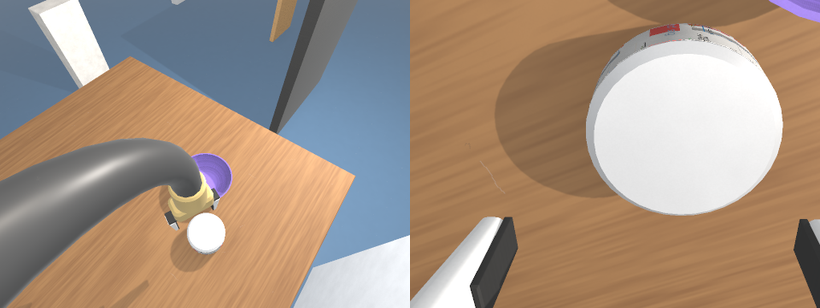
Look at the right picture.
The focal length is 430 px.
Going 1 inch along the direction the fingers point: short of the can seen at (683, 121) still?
yes
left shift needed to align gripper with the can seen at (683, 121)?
no
